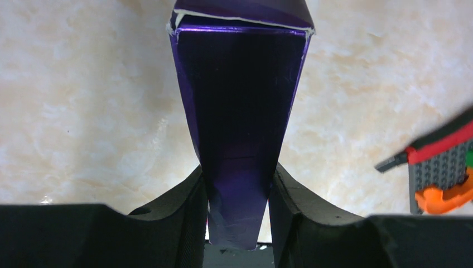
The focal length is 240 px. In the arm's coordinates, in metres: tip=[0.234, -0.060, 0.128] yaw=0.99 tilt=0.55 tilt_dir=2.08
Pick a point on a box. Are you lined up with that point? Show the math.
Box: pixel (240, 39)
Going straight down, the gripper lands at: (240, 165)
Offset right in the picture ≈ -0.016 m
Offset up in the picture ≈ 0.073 m
Picture right, in the arm's axes = (cos(yaw), sin(yaw)) = (cos(0.99), sin(0.99)) = (0.549, 0.836)
Picture up, in the arm's axes = (-sin(yaw), cos(yaw)) = (-0.836, 0.549)
Move = offset right · picture right + offset up · picture up = -0.016 · (0.549, 0.836) + 0.073 · (-0.836, 0.549) = (-0.070, 0.027) m
Goal = tip + move = (0.234, -0.060) + (-0.070, 0.027) = (0.164, -0.033) m
Distance to move = √((-0.070)² + 0.027²) = 0.075 m
Lined up (within 0.02 m)? 0.075 ≥ 0.02, so no
